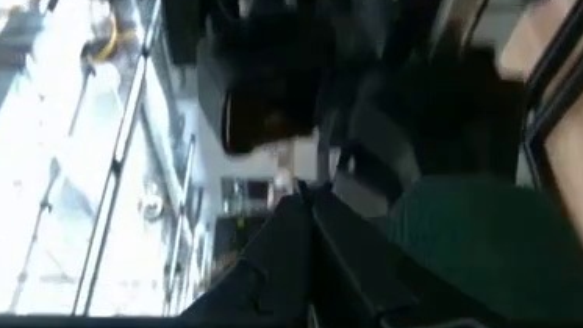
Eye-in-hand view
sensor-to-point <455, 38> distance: 6.7 inches
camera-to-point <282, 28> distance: 7.7 inches
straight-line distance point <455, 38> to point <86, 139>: 158.3 inches
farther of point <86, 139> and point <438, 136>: point <86, 139>
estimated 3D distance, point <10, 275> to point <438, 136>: 140.6 inches
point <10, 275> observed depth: 124.2 inches
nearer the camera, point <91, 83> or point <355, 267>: point <355, 267>
